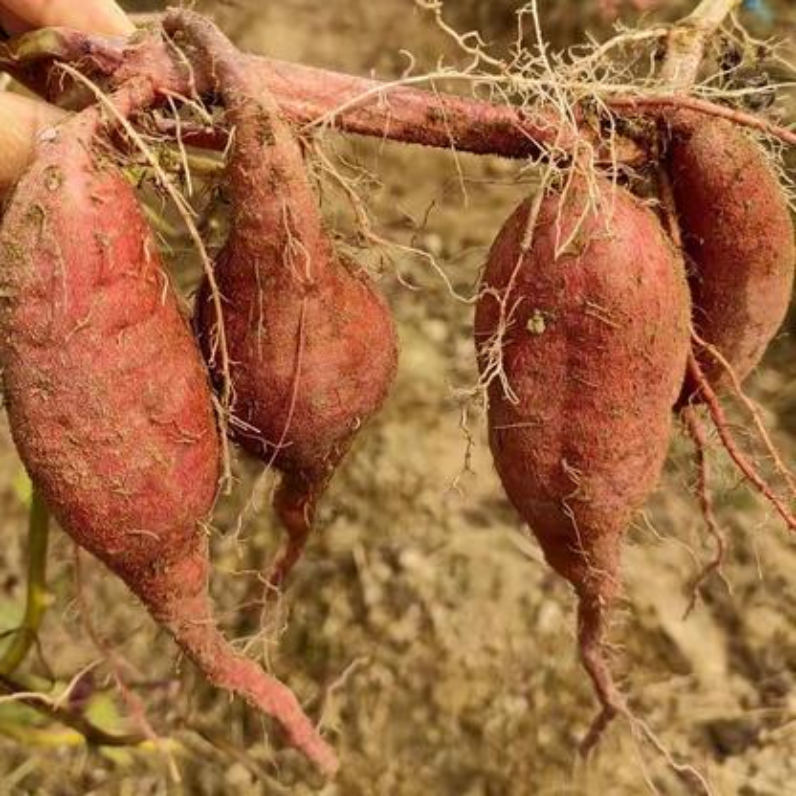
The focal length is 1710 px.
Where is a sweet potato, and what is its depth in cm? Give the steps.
Location: (119, 400)
Opposite edges: (39, 154), (326, 768)
Apparent size = sqrt((326 - 39)^2 + (768 - 154)^2) = 678 px
Real size: about 18.4 cm
Distance from the camera = focal length * real size / apparent size = 1710 * 18.4 / 678 = 46.4 cm
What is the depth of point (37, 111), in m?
0.503
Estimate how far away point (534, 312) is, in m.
0.489
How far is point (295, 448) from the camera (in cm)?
50.0
